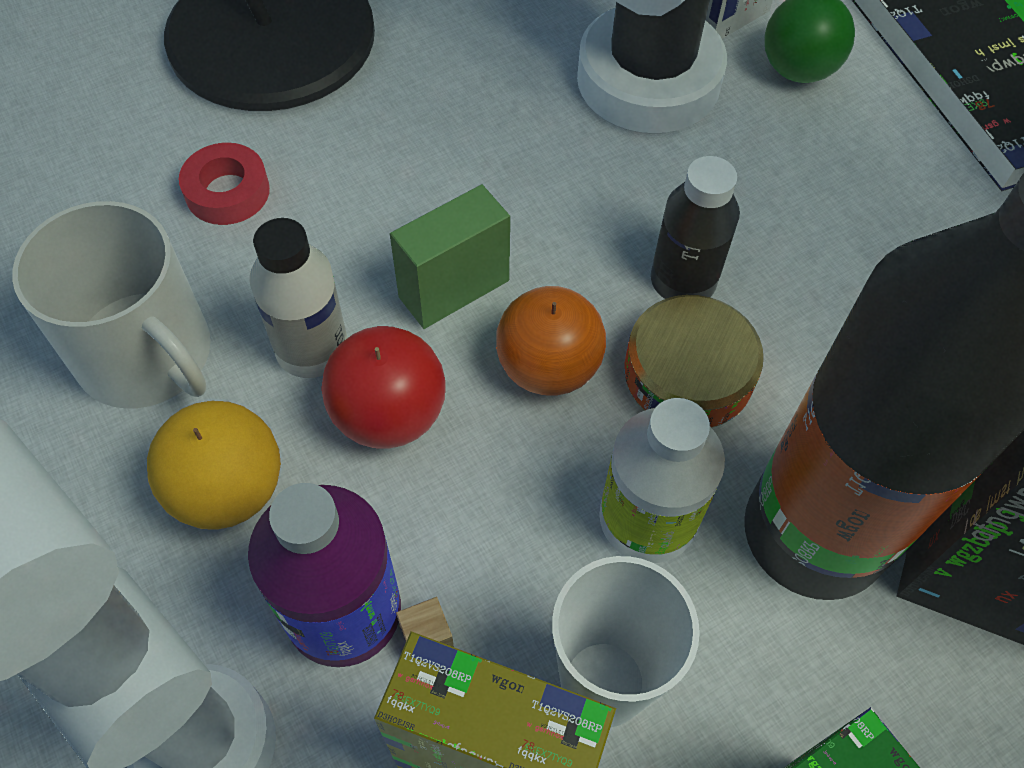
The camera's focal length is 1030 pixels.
[request] What distance is the mug at (x=104, y=281) from the camera at?
Options: 0.188 metres | 0.675 metres | 1.280 metres | 0.356 metres
[reply] 0.675 metres
[request] Camera distance of the bottle at (x=696, y=230)?
Options: 1.186 metres | 0.638 metres
[reply] 0.638 metres
[request] camera to the block at (x=425, y=621) distance pls
Options: 0.569 metres | 0.177 metres | 0.099 metres | 0.317 metres
[reply] 0.569 metres
[request] Is the point at (x=160, y=38) located more distant from the camera compared to the point at (x=834, y=737)?
Options: Yes | No
[reply] Yes
[request] Would you say the point at (x=489, y=72) or the point at (x=890, y=341) is farther from the camera?
Options: the point at (x=890, y=341) | the point at (x=489, y=72)
[reply] the point at (x=489, y=72)
[request] Give me the direct distance from the bottle at (x=696, y=230) to the block at (x=425, y=621).
Options: 0.143 metres | 0.287 metres
[reply] 0.287 metres
[request] Less than 0.42 metres from the camera: is that where the point at (x=863, y=250) is?
Options: Yes | No
[reply] No
[request] Which one is less deep in the scene, the point at (x=665, y=53) or the point at (x=806, y=486)?
Options: the point at (x=665, y=53) | the point at (x=806, y=486)
[reply] the point at (x=806, y=486)
